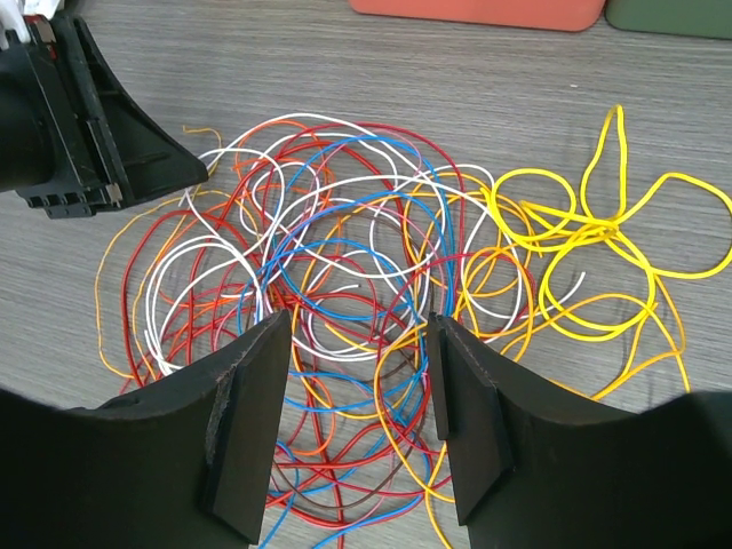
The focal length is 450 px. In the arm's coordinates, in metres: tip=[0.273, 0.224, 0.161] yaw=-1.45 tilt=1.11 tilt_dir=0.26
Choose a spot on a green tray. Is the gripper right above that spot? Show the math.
Green tray: at (692, 17)
Spot straight below the gripper: (420, 349)
Error right in the picture: about 0.168 m
Error up in the picture: about 0.193 m
Picture right, in the arm's axes = (cos(yaw), sin(yaw)) = (cos(-1.45), sin(-1.45)) = (0.121, -0.993)
Picture up, in the arm's axes = (-sin(yaw), cos(yaw)) = (0.993, 0.121)
Move = error right * picture right + error up * picture up = 0.168 * (0.121, -0.993) + 0.193 * (0.993, 0.121) = (0.212, -0.143) m
New position = tip + move = (0.273, 0.224) + (0.212, -0.143) = (0.485, 0.081) m
Length of the move = sqrt(0.212^2 + (-0.143)^2) = 0.256 m
Lined up (within 0.02 m)? 0.256 >= 0.02, so no
